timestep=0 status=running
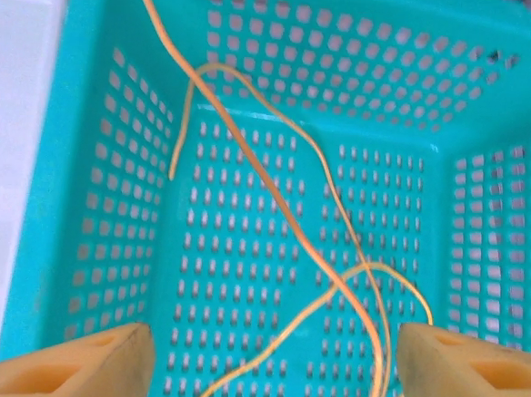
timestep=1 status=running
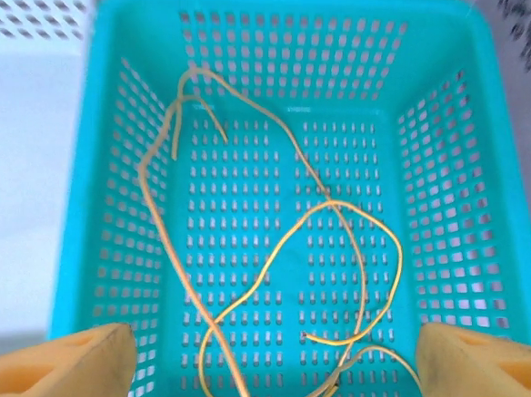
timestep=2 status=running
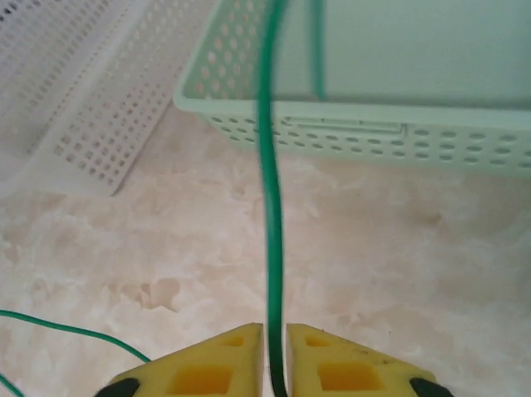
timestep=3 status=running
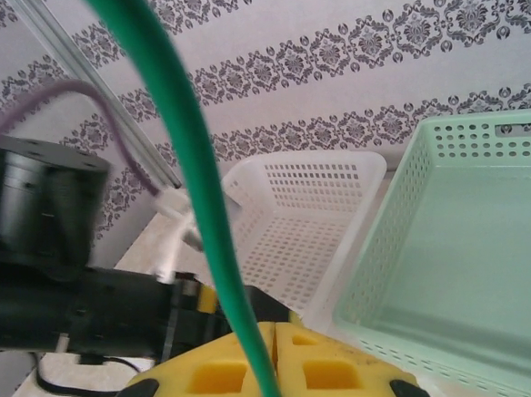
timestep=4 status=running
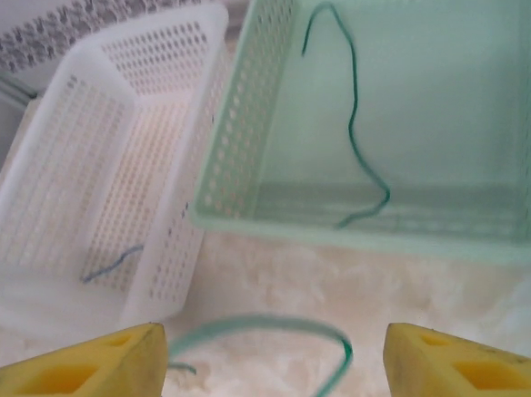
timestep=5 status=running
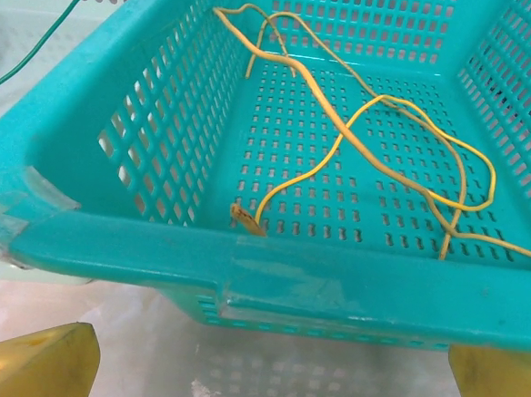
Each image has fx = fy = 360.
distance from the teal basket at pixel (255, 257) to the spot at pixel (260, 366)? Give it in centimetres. 10.7 cm.
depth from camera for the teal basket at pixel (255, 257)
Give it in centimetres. 6.7 cm.
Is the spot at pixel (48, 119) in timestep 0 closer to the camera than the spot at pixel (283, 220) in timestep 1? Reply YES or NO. YES.
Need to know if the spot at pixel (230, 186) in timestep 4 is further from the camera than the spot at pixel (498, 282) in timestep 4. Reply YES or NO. YES.
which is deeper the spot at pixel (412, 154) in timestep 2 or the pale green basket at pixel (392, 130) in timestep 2 The spot at pixel (412, 154) in timestep 2.
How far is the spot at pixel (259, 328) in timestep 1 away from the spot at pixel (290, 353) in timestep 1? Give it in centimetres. 3.1 cm.
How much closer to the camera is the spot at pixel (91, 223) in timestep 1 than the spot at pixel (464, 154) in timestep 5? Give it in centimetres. 6.5 cm.
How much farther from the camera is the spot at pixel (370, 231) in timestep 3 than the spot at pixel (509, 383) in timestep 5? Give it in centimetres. 32.7 cm.
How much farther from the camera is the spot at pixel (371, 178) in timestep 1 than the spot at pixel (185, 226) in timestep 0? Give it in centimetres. 8.3 cm.
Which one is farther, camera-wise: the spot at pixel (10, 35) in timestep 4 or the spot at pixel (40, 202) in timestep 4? The spot at pixel (10, 35) in timestep 4.
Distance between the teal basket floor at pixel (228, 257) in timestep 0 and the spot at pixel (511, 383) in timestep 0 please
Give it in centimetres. 18.2 cm.
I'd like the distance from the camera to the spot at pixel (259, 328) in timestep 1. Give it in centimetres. 27.6 cm.
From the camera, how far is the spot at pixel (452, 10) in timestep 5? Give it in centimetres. 29.8 cm.
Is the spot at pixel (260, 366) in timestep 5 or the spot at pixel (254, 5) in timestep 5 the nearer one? The spot at pixel (260, 366) in timestep 5.
